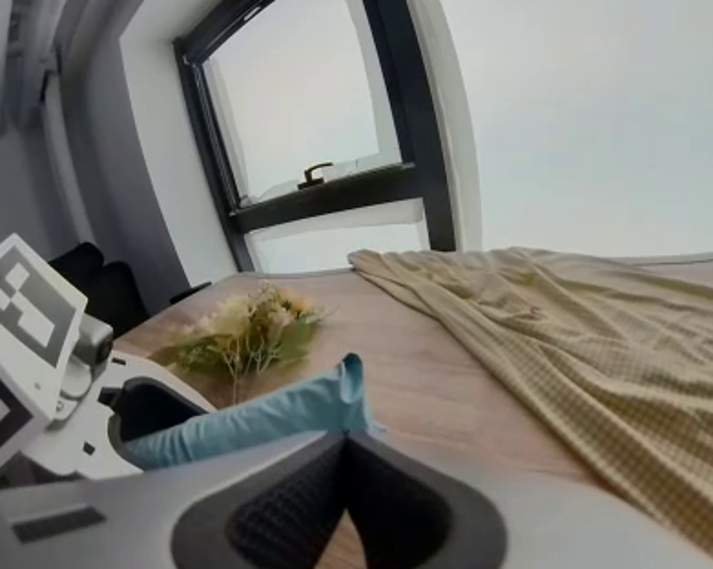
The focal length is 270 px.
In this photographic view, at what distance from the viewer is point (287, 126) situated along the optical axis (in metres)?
0.93

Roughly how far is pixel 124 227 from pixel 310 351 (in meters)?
1.38

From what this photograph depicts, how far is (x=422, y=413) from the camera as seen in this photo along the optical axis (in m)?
0.21

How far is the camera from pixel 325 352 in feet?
1.06

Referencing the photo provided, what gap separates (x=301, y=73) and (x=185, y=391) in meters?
1.03

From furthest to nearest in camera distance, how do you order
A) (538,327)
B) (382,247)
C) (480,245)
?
(382,247)
(480,245)
(538,327)

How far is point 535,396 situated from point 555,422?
0.091 ft

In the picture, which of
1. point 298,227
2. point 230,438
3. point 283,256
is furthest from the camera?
point 283,256

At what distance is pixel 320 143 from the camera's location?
0.91 metres

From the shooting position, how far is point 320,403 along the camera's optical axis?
0.14 meters

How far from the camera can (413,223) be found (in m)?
0.86

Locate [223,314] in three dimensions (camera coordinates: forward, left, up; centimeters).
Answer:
(31.3, 16.3, -3.6)

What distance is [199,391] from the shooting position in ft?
0.95

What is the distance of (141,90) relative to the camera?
30.36 inches

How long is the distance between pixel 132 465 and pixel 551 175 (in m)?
0.93

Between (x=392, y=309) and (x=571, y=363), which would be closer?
(x=571, y=363)

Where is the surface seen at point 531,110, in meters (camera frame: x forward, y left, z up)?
(0.592, -0.462, 0.458)

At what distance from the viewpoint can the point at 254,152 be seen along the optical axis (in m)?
1.04

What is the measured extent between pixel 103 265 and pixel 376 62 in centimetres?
130.6

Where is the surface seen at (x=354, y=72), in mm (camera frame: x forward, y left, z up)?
(748, -1, 671)

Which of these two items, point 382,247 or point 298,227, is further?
point 298,227

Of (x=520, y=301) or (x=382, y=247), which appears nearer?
(x=520, y=301)

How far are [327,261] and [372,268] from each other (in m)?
0.57
